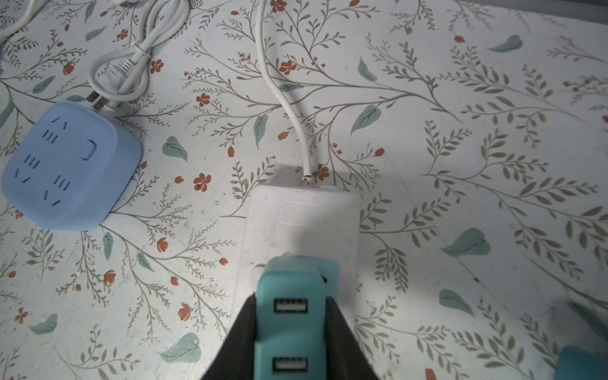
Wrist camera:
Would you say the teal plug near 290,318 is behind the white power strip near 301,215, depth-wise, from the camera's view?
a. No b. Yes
a
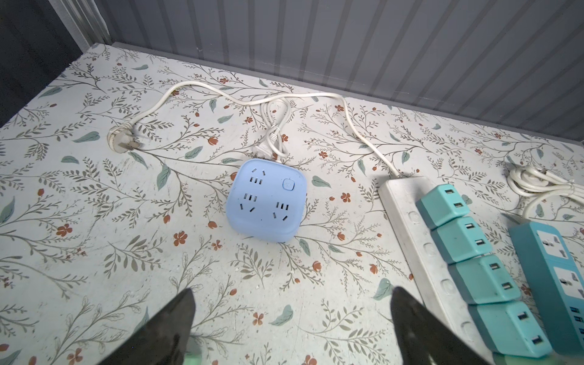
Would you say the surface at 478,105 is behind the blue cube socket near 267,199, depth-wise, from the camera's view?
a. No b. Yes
b
